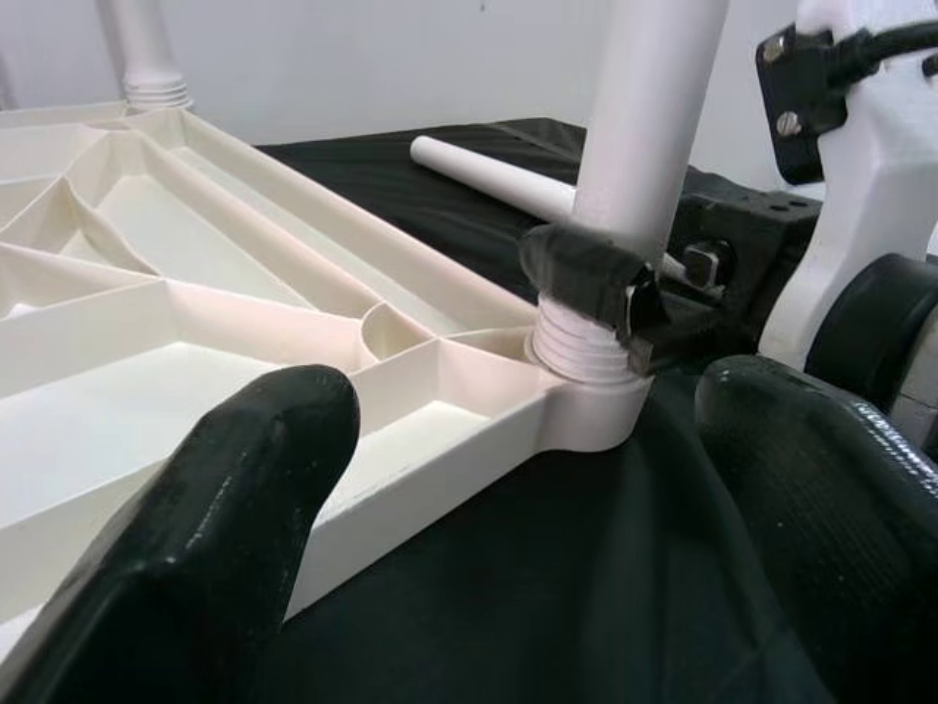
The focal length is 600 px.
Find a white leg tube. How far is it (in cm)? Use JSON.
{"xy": [154, 84], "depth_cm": 43.3}
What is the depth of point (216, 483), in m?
0.063
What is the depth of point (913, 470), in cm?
6.3
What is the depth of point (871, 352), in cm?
14.8
